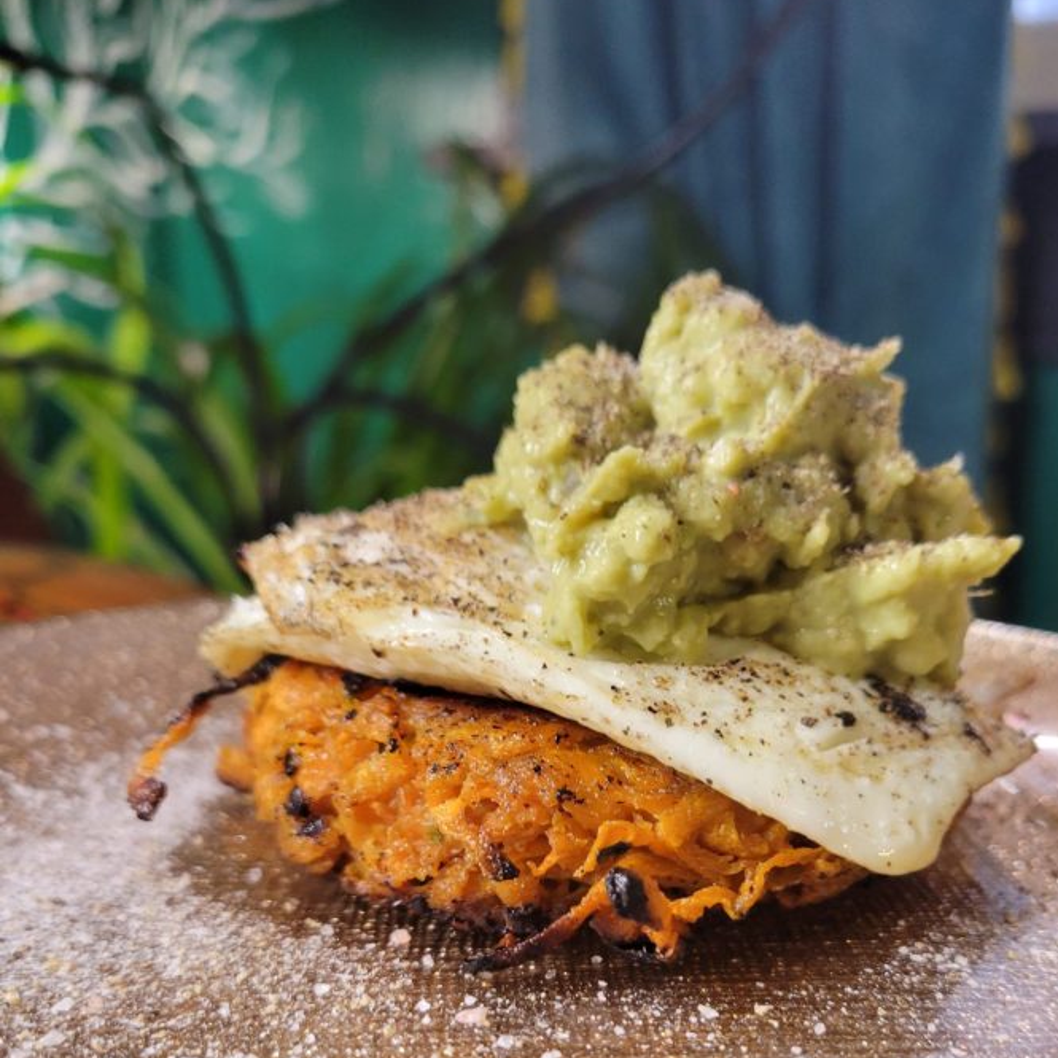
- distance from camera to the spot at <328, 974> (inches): 8.7
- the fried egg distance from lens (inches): 8.8
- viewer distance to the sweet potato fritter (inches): 9.0
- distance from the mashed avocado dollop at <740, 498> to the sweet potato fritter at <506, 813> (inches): 1.9
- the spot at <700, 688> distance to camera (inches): 8.9
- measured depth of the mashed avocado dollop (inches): 9.0
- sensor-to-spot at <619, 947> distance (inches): 8.8
